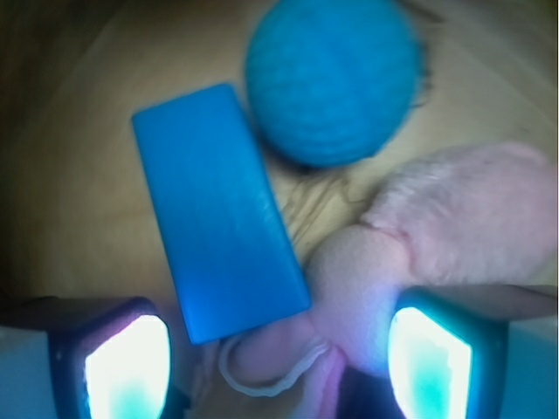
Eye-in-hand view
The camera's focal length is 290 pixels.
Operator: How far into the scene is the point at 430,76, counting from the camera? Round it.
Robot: 10 centimeters.
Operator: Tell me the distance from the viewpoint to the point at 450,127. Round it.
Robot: 10 centimeters.
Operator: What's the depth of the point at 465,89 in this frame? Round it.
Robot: 10 centimeters.
